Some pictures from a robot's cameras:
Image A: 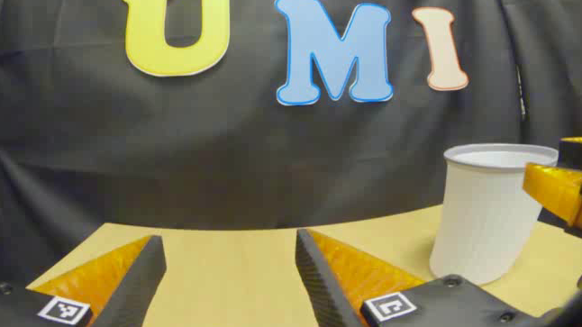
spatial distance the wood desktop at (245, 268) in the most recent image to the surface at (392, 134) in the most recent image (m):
0.547
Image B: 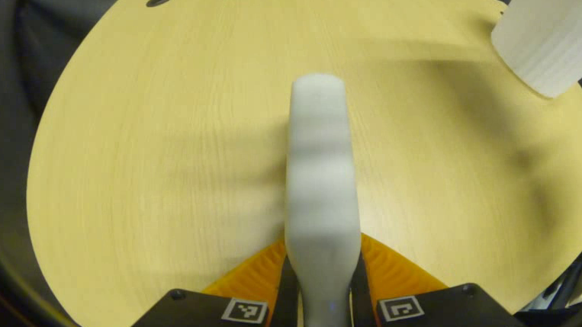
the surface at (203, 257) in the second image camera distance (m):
0.192
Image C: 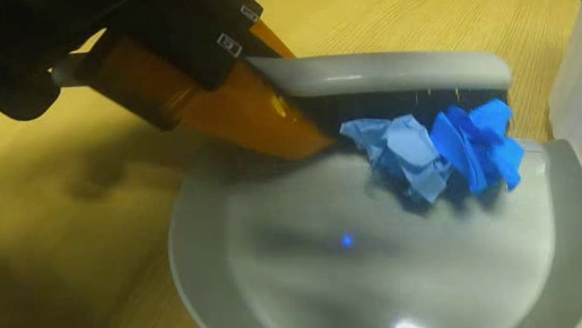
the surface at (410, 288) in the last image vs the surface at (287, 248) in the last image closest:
surface at (410, 288) in the last image
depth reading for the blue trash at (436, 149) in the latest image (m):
0.161
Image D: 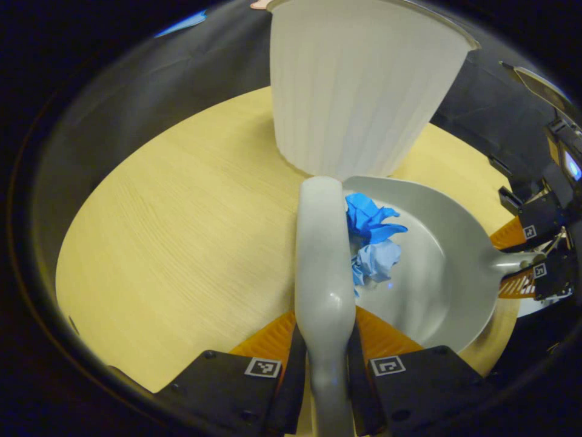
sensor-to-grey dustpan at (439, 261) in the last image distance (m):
0.170
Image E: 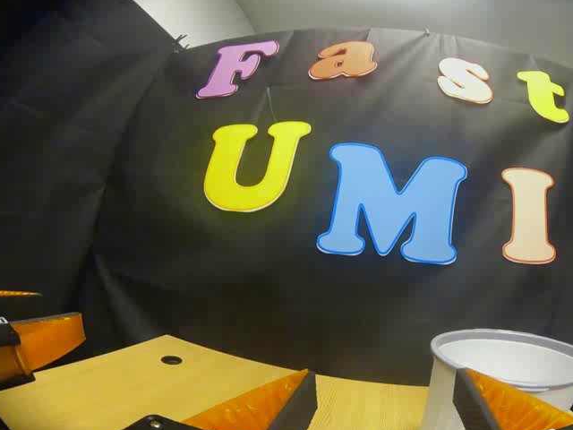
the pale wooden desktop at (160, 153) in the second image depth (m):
0.226
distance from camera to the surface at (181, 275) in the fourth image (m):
0.177
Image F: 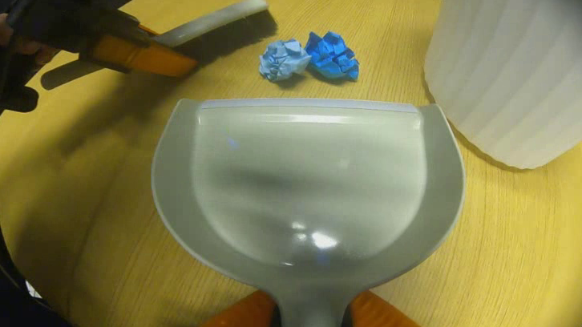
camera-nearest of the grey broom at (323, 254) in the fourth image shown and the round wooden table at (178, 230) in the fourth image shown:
grey broom
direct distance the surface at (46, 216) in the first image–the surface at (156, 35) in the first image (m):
0.708
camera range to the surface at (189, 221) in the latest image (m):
0.144
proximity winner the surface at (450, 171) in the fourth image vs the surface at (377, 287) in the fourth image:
surface at (377, 287) in the fourth image
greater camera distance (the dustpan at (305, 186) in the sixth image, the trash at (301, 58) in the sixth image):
trash
